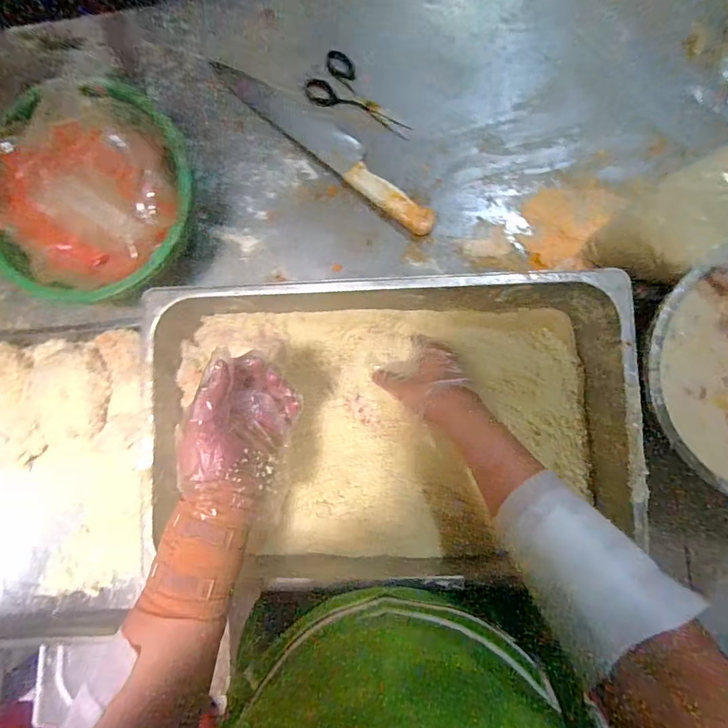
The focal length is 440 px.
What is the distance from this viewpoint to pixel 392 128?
24.23 inches

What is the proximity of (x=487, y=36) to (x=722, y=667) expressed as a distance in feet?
2.408

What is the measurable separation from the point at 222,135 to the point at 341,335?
0.339m

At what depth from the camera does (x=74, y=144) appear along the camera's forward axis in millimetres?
511

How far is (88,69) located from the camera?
0.617 metres

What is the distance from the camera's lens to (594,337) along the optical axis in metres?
0.530

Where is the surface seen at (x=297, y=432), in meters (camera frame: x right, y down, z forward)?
(-0.082, 0.085, 0.542)

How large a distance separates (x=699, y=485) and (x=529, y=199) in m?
0.398

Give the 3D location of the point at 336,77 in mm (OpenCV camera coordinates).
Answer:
(-39, -406, 625)

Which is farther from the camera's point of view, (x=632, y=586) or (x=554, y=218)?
(x=554, y=218)

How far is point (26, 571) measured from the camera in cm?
60.0

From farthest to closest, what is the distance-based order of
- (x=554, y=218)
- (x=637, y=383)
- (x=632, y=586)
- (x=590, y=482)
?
(x=554, y=218) > (x=590, y=482) > (x=637, y=383) > (x=632, y=586)

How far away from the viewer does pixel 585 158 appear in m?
0.603

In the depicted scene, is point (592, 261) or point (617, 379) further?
point (592, 261)

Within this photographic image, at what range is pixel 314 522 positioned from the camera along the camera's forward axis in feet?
1.705

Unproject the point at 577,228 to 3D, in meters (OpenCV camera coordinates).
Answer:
(0.284, -0.181, 0.587)

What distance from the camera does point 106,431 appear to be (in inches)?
22.47

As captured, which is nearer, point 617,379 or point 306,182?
point 617,379

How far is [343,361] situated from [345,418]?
0.239 ft

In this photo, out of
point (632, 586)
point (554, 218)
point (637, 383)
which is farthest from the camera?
point (554, 218)

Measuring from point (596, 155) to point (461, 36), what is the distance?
0.824 feet

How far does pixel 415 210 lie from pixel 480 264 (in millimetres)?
112

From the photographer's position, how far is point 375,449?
54.5cm
